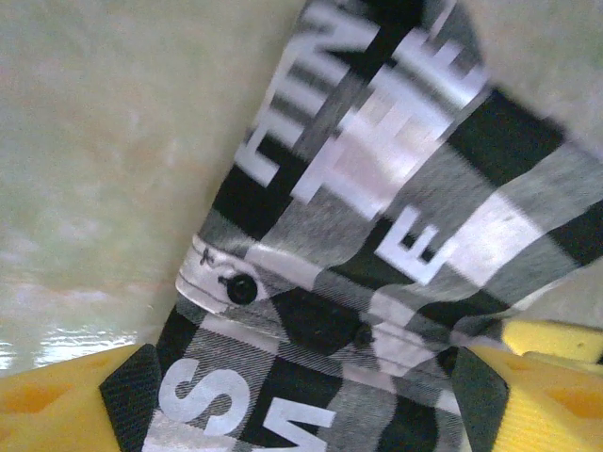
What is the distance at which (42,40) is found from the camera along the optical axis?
0.144 m

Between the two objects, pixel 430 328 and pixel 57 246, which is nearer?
pixel 57 246

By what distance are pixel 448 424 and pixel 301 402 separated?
96mm

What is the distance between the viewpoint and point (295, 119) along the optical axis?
0.149 metres

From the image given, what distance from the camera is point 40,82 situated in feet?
0.479

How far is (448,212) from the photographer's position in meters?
0.162

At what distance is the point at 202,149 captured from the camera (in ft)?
0.578

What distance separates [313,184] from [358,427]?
119 millimetres

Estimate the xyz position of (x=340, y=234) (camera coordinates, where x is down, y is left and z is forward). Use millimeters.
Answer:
(4, -16, 156)

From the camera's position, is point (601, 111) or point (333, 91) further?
point (601, 111)

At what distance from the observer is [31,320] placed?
0.161 metres

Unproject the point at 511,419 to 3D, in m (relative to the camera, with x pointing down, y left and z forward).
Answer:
(0.037, -0.040, 0.070)

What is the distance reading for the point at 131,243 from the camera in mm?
171

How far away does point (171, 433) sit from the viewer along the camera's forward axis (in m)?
0.147

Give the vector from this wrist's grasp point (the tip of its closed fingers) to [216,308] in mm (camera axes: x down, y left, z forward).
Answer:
(4, 36, 58)

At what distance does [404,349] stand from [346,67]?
0.143 meters

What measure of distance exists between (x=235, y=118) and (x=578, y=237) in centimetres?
17.1

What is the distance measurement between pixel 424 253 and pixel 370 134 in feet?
0.196

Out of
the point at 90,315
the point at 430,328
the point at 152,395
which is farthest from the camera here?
the point at 430,328

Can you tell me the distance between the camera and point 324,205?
153 mm

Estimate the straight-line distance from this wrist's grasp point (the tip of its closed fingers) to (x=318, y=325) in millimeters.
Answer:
73

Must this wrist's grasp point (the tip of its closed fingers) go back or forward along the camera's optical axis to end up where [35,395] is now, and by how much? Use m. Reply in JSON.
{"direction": "back", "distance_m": 0.025}

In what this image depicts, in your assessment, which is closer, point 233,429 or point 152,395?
point 152,395

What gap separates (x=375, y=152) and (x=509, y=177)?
59 millimetres

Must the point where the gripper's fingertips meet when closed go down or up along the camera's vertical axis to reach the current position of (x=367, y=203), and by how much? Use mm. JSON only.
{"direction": "up", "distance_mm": 39}

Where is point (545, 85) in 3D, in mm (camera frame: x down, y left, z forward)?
(-101, -175, 263)

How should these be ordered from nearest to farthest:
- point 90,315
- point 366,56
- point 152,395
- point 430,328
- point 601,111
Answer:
1. point 152,395
2. point 366,56
3. point 90,315
4. point 430,328
5. point 601,111
